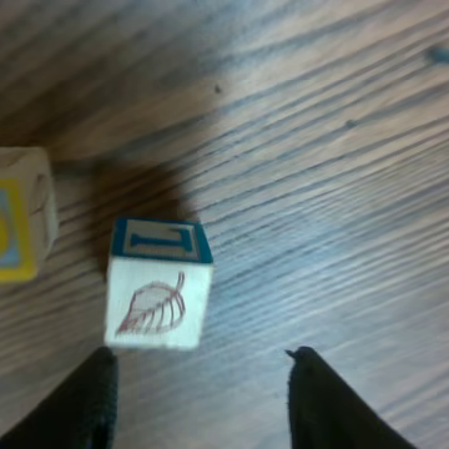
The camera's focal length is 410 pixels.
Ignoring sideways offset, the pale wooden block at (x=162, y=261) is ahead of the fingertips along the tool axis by 24 mm.
